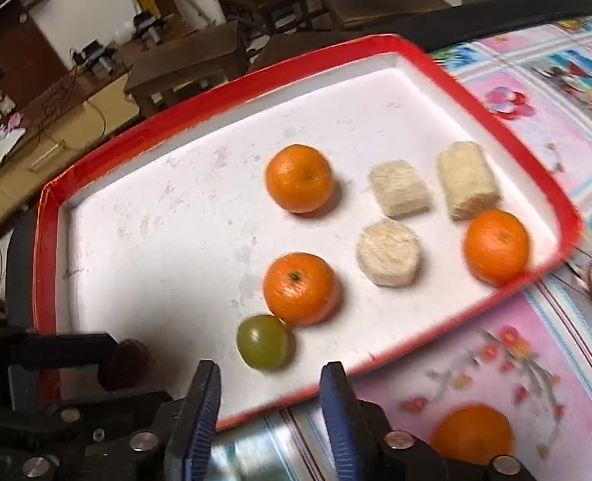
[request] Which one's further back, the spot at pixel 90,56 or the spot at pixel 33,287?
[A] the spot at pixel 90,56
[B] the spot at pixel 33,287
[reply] [A] the spot at pixel 90,56
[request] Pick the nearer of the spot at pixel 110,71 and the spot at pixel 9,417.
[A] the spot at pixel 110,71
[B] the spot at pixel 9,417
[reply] [B] the spot at pixel 9,417
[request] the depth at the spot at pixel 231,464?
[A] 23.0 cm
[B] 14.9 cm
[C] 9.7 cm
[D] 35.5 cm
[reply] [B] 14.9 cm
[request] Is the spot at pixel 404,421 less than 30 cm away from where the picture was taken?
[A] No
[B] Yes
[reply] [B] Yes
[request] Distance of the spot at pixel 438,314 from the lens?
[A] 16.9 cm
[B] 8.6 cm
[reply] [A] 16.9 cm
